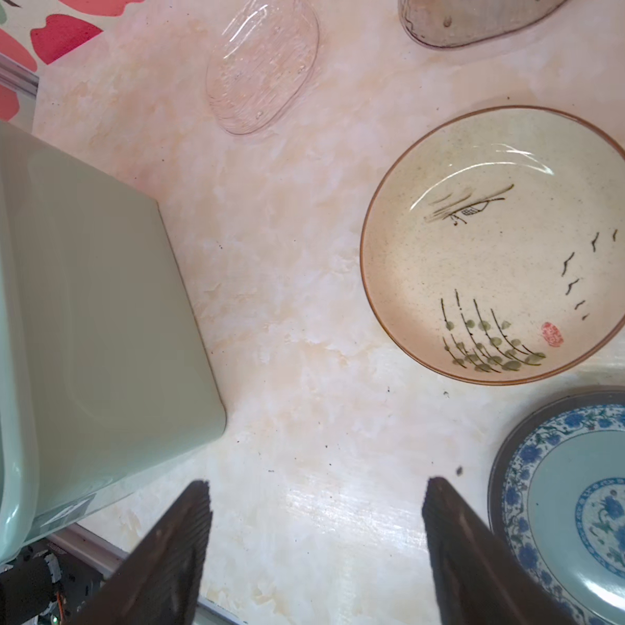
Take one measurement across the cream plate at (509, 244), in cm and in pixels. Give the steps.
Physical span: about 17.8 cm
Edge pixels: (476, 111), (539, 379)
Span in the image = sqrt((539 - 476)^2 + (379 - 111)^2) = 275 px
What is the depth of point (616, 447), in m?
0.214
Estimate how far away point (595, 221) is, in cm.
23.0
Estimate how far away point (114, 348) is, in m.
0.283
